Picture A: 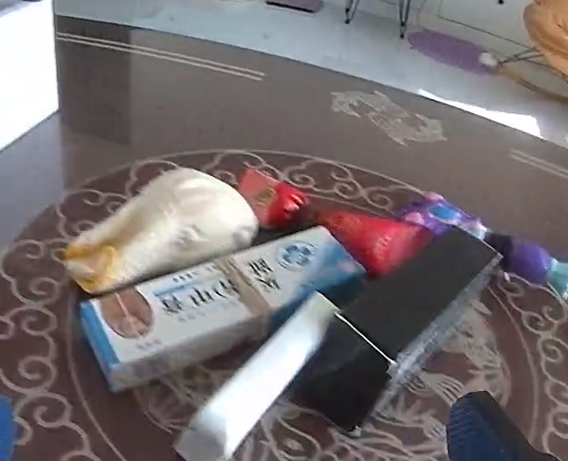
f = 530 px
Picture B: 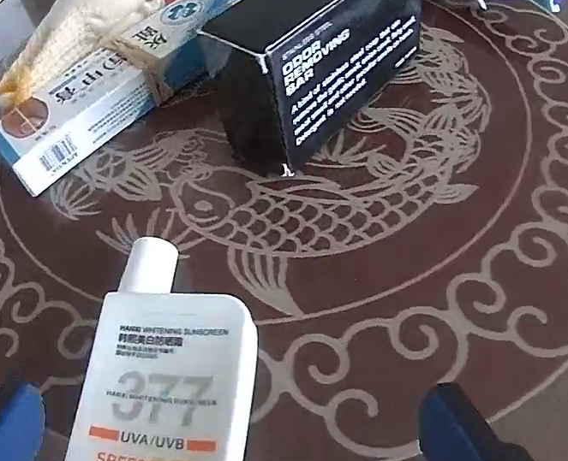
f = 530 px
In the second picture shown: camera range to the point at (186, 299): 14.9 centimeters
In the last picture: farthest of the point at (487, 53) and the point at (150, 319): the point at (487, 53)
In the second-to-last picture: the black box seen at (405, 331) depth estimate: 19.3 centimeters
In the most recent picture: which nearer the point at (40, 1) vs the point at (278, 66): the point at (278, 66)
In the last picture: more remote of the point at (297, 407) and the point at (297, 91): the point at (297, 91)
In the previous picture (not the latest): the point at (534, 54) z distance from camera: 218.4 centimeters
